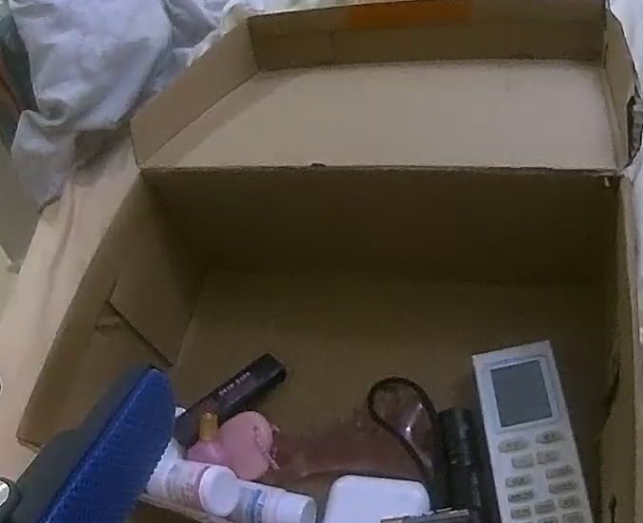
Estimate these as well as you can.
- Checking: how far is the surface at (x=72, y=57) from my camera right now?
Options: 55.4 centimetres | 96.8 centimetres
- 55.4 centimetres
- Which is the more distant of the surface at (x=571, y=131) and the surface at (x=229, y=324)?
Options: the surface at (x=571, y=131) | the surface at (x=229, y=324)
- the surface at (x=229, y=324)
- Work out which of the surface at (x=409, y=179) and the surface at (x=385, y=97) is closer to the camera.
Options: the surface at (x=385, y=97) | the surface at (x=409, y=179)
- the surface at (x=409, y=179)
